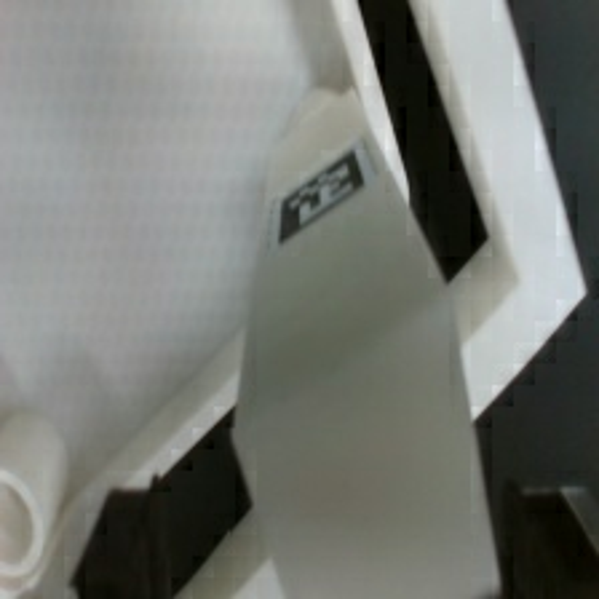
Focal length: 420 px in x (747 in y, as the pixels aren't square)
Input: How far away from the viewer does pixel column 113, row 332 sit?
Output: Around 195mm
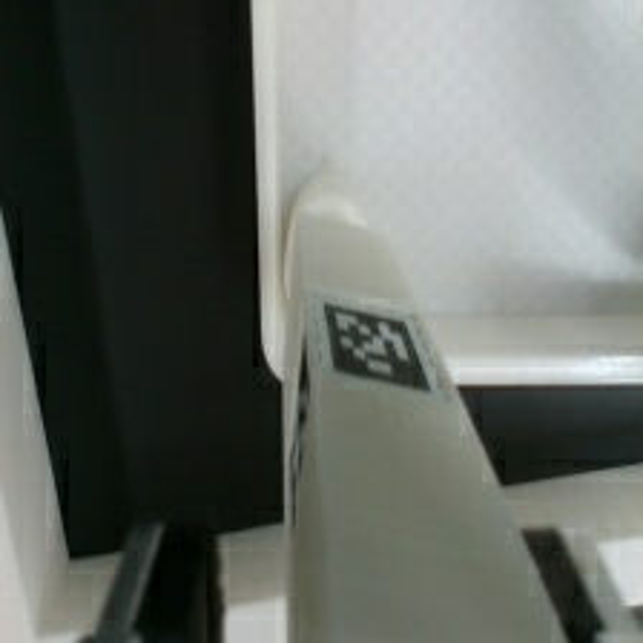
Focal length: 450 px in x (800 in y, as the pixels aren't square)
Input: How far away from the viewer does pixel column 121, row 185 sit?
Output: Around 183mm
